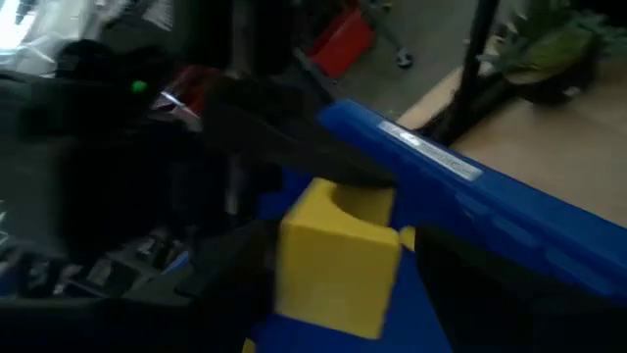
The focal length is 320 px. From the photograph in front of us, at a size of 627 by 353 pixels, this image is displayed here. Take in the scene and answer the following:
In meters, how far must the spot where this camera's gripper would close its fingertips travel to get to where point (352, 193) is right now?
0.02

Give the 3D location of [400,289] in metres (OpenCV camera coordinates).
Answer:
(0.110, 0.143, 0.410)

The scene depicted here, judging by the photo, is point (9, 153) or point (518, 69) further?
point (518, 69)

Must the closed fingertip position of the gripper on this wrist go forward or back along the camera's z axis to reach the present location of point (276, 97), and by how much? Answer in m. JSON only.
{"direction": "forward", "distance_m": 0.045}

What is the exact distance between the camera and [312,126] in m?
0.14

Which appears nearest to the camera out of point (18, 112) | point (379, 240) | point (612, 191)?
point (379, 240)

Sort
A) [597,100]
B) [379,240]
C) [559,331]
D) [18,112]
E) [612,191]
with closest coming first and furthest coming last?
[559,331], [379,240], [18,112], [612,191], [597,100]

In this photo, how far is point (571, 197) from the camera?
0.34 metres

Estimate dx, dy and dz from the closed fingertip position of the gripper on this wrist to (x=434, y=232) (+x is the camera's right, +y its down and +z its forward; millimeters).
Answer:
(26, -3, -14)

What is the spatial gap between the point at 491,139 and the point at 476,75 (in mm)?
106

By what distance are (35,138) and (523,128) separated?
0.52m

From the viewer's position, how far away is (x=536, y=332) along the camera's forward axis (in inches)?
2.27

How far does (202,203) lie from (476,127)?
48.7 cm

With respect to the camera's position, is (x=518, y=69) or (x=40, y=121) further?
(x=518, y=69)

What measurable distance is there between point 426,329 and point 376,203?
0.29m

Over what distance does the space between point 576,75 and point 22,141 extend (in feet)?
1.74

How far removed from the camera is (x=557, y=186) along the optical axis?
0.36 m

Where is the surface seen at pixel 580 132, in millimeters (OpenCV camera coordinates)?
(319, -56, 378)

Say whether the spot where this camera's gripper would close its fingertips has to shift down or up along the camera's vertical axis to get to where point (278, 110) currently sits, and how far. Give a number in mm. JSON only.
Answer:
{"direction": "up", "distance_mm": 51}

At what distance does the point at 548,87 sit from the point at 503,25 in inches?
4.47

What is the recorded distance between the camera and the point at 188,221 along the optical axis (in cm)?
16.6

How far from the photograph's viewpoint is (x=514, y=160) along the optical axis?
1.392 ft

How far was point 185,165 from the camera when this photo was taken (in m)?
0.16

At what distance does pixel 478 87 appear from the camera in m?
0.52

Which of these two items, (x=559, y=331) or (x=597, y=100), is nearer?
(x=559, y=331)

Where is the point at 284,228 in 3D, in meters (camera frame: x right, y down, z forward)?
(-0.010, 0.016, 0.104)

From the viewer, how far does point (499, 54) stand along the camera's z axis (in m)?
0.45
